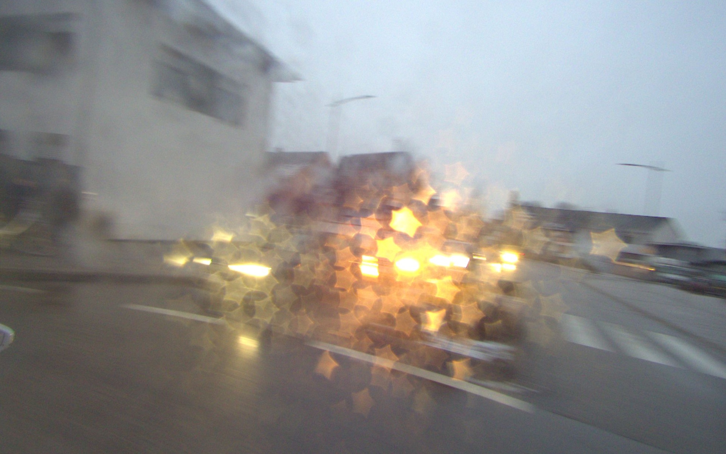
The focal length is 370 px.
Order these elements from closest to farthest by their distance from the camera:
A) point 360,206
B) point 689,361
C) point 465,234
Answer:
point 689,361 < point 360,206 < point 465,234

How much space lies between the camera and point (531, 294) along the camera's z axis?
47.7 feet

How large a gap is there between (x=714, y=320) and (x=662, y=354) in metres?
8.95

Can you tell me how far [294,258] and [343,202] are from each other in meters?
27.6

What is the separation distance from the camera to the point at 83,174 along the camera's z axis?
10.6m

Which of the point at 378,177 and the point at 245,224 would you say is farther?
the point at 378,177

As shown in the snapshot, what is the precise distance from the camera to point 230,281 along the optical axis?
6.22m

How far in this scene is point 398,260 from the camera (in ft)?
37.1

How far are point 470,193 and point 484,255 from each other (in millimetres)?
25728

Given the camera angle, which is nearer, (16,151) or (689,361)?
(689,361)

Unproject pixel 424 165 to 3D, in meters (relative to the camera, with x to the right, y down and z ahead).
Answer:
(3.42, -3.91, 21.18)

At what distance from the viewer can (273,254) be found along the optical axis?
21.4 feet

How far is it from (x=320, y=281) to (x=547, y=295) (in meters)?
10.7

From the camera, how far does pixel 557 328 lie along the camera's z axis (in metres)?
8.10

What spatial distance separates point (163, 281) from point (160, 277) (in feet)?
0.34

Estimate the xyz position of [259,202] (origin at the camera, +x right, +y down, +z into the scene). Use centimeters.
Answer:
(-468, -147, 1672)

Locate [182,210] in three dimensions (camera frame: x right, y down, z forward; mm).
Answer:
(-6559, -928, 13399)

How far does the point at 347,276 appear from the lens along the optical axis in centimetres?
815

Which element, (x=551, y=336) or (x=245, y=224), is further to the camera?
(x=245, y=224)

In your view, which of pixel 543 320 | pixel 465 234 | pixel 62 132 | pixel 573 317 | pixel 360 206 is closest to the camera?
pixel 543 320

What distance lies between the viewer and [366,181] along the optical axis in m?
34.6

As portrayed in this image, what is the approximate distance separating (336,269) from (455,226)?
5179 cm

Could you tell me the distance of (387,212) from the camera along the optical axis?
31.0m
